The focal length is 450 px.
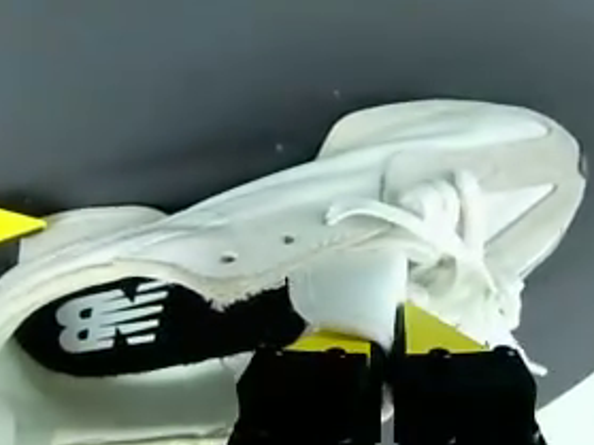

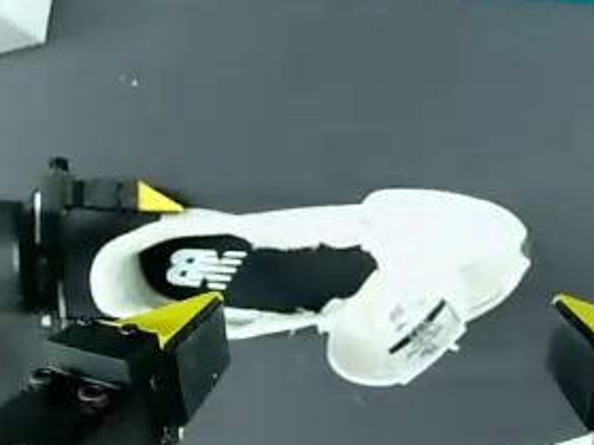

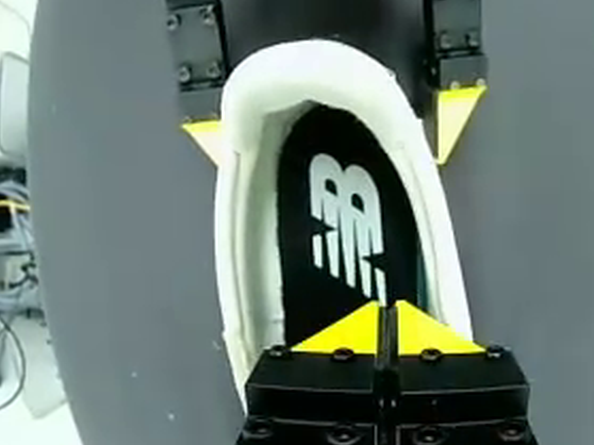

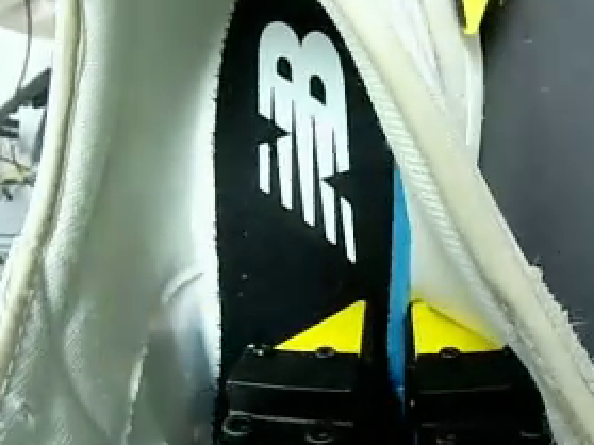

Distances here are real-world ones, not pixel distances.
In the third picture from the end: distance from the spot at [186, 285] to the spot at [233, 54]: 19 cm
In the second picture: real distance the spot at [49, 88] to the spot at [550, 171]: 46 cm
